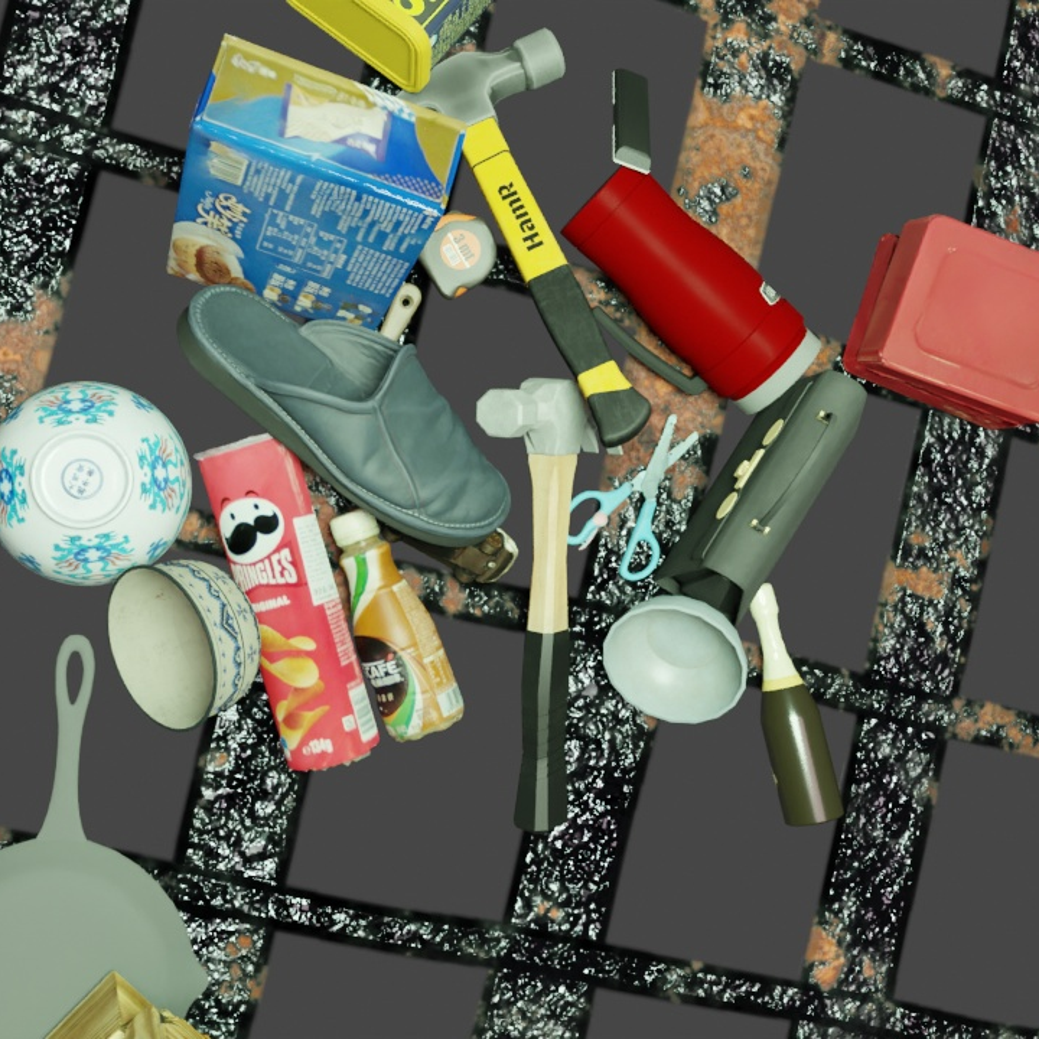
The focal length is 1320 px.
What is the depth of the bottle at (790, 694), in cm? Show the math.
Opposite edges: (759, 587), (816, 825)
Physical span across the view ≈ 18.9 cm
Apparent span = sqrt((816 - 759)^2 + (825 - 587)^2) = 245 px
Distance from the camera = focal length * physical span / apparent span = 1320 * 18.9 / 245 = 101.8 cm
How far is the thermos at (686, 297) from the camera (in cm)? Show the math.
Opposite edges: (594, 193), (787, 382)
Physical span across the view ≈ 20.3 cm
Apparent span = sqrt((787 - 594)^2 + (382 - 193)^2) = 270 px
Distance from the camera = focal length * physical span / apparent span = 1320 * 20.3 / 270 = 99.2 cm
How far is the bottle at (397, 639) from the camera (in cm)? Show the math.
Opposite edges: (348, 512), (431, 734)
Physical span across the view ≈ 16.9 cm
Apparent span = sqrt((431 - 348)^2 + (734 - 512)^2) = 237 px
Distance from the camera = focal length * physical span / apparent span = 1320 * 16.9 / 237 = 94.1 cm
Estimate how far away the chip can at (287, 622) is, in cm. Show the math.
Opposite edges: (243, 439), (341, 765)
Physical span across the view ≈ 23.9 cm
Apparent span = sqrt((341 - 243)^2 + (765 - 439)^2) = 340 px
Distance from the camera = focal length * physical span / apparent span = 1320 * 23.9 / 340 = 92.8 cm
